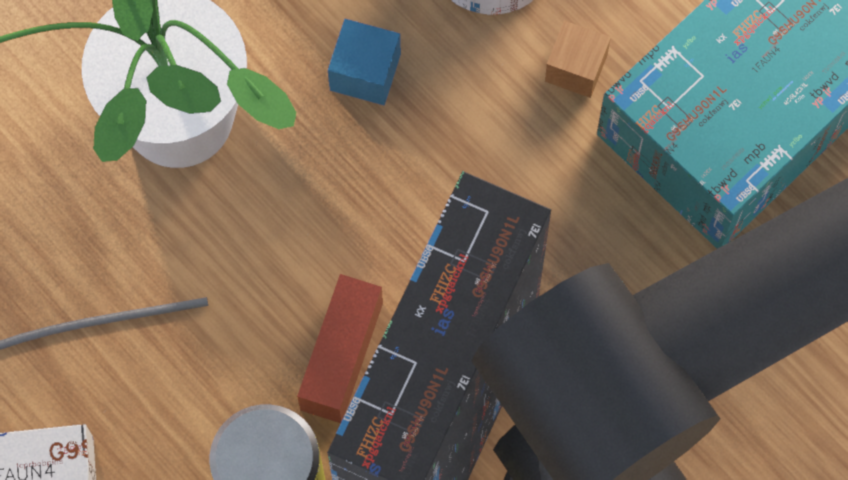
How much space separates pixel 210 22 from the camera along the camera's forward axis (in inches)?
62.96

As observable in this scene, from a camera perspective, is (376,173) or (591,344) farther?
(376,173)

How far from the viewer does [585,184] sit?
166.6 cm

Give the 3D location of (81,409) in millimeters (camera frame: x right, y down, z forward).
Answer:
(-223, 110, 1622)

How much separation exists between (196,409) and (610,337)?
50.3 cm

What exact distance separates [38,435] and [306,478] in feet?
0.651

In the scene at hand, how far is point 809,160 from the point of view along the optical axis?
1.651m

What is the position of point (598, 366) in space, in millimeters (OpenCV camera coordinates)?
(82, 60, 1176)

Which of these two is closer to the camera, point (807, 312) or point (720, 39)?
point (807, 312)

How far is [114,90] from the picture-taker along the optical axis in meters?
1.586

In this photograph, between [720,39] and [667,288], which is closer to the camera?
[667,288]

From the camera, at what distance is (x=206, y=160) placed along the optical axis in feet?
5.485

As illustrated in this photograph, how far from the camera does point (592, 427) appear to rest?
46.12 inches

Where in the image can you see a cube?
(364, 61)

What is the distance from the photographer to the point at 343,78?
1.655 metres

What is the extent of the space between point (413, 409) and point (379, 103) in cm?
39.7

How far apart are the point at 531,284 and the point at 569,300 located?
0.846 feet

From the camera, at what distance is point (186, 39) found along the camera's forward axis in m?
1.596
